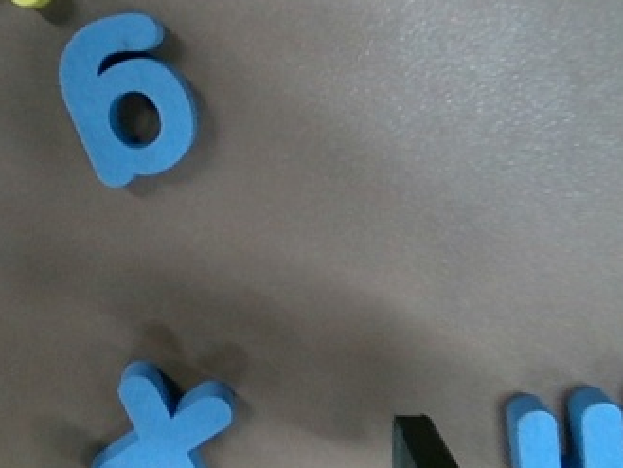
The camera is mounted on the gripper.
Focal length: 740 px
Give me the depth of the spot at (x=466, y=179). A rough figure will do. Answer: 0.16 metres
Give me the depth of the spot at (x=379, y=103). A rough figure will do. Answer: 0.15 metres
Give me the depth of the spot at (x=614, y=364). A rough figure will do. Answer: 0.17 metres
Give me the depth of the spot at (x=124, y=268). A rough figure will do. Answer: 0.16 metres
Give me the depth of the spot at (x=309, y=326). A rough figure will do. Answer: 0.16 metres
